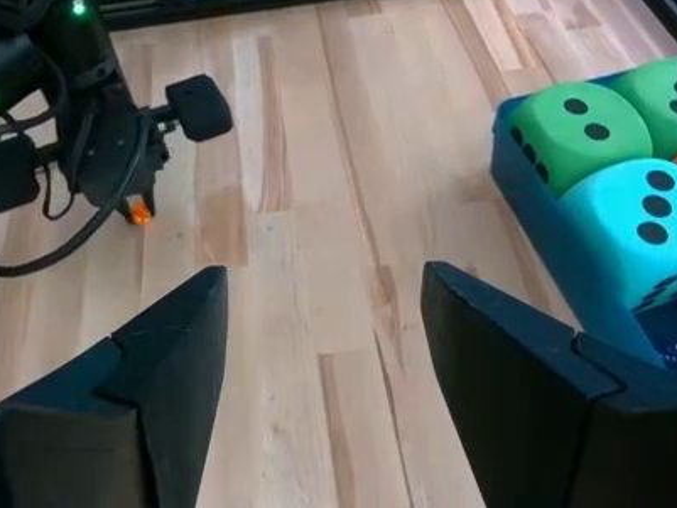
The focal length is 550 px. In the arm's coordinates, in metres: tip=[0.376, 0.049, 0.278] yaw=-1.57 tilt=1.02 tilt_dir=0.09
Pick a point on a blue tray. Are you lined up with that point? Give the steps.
Blue tray: pixel (667, 336)
Where the gripper would land, going straight down: below the picture
Gap right in the picture ≈ 0.214 m
Gap up in the picture ≈ 0.102 m
Picture right, in the arm's axes = (cos(yaw), sin(yaw)) = (cos(-1.57), sin(-1.57)) = (0.001, -1.000)
Picture up, in the arm's axes = (-sin(yaw), cos(yaw)) = (1.000, 0.001)
Move = gap right × picture right + gap up × picture up = 0.214 × (0.001, -1.000) + 0.102 × (1.000, 0.001) = (0.102, -0.214) m
New position = tip + move = (0.376, 0.049) + (0.102, -0.214) = (0.478, -0.165) m
Length of the move = √(0.102² + (-0.214)²) = 0.237 m
Lined up (within 0.02 m)? 0.237 ≥ 0.02, so no
